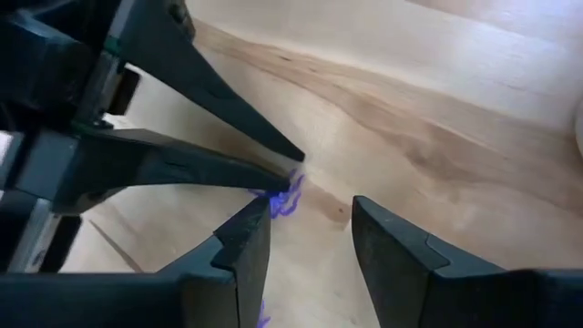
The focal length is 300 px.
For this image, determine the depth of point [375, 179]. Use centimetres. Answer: Roughly 11.7 centimetres.
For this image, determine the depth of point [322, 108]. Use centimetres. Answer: Roughly 13.1 centimetres.
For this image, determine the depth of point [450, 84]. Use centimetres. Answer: Roughly 11.4 centimetres.
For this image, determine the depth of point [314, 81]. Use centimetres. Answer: Roughly 13.5 centimetres.
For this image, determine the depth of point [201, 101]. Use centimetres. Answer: Roughly 10.4 centimetres.
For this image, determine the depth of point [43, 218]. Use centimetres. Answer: Roughly 10.4 centimetres.
